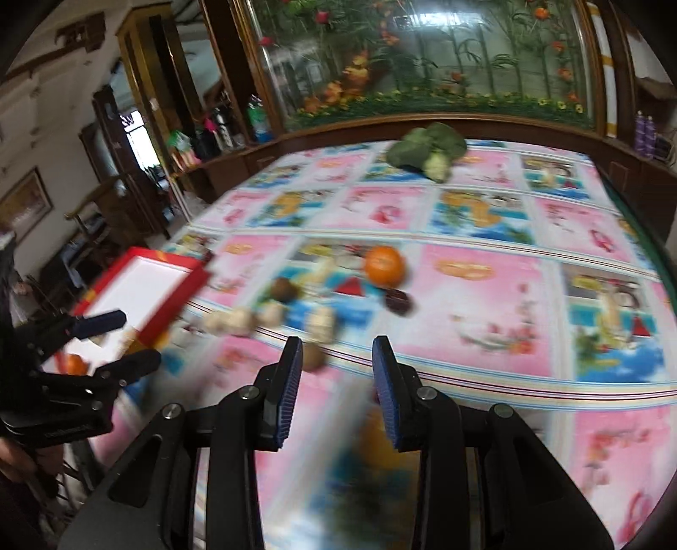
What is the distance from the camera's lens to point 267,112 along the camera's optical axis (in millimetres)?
1279

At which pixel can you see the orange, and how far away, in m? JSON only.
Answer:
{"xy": [384, 266], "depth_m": 0.206}

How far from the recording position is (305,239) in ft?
1.057

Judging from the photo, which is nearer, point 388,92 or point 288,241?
point 288,241

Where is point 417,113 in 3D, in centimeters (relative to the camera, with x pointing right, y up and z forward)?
(39.5, 79.8, 102.7)

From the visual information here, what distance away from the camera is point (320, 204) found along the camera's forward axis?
39.4cm

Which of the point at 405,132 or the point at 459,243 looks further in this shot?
the point at 405,132

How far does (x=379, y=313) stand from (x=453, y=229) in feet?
0.452

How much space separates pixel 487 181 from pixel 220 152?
71.73 inches

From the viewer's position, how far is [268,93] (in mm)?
1205

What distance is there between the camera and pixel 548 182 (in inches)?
11.76

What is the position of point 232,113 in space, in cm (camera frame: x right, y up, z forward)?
(-76.4, 123.1, 154.1)

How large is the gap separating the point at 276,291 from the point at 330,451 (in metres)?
0.143

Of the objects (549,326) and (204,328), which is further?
(204,328)

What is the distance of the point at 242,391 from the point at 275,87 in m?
1.669

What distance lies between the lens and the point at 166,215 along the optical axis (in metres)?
3.255

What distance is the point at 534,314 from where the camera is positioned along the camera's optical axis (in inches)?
6.30

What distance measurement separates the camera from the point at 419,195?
0.341 metres
